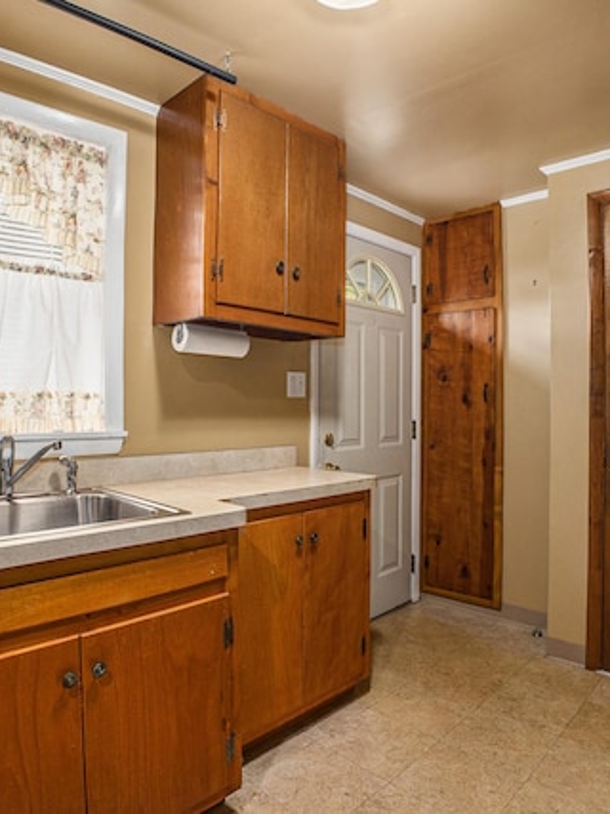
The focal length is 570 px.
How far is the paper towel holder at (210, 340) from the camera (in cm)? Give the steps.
Edge pixels: (170, 337), (251, 345)
True span ≈ 31.6 cm
Span in pixels = √((251 − 170)² + (345 − 337)²) = 81 px
Depth = focal length × true span ÷ span in pixels = 570 × 31.6 ÷ 81 = 222.4 cm
